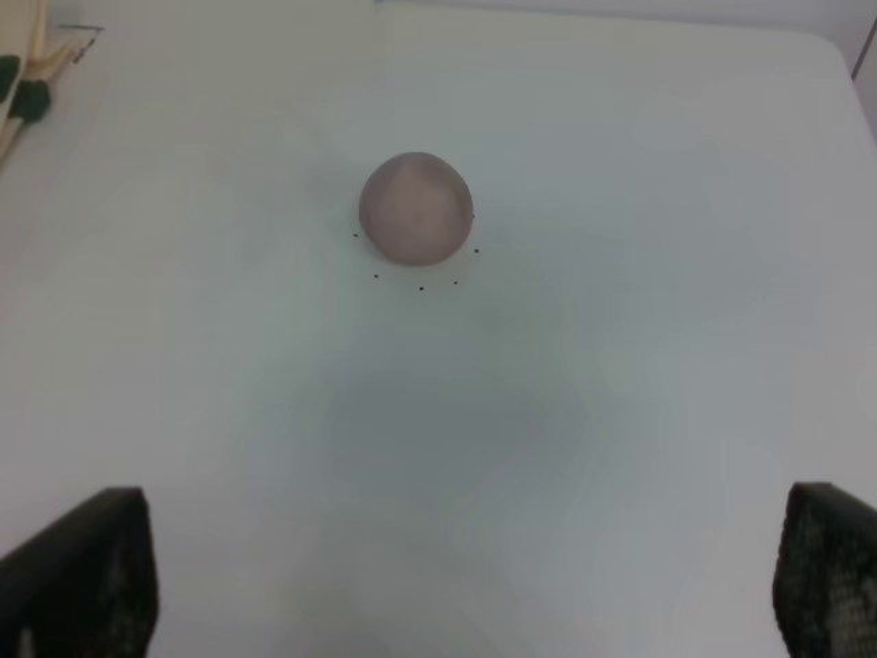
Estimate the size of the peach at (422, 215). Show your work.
Actual size ~ 6.6 cm
Endpoints: (376, 169), (457, 250)
Size in the image = sqrt((457 - 376)**2 + (250 - 169)**2) = 115 px
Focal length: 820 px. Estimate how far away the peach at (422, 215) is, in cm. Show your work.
Depth = focal length * actual size / size in the image = 820 * 6.6 / 115 = 47.1 cm
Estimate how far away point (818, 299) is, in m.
0.49
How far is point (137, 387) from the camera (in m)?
0.45
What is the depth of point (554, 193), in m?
0.55
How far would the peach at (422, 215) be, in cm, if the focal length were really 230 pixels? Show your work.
Depth = focal length * actual size / size in the image = 230 * 6.6 / 115 = 13.2 cm
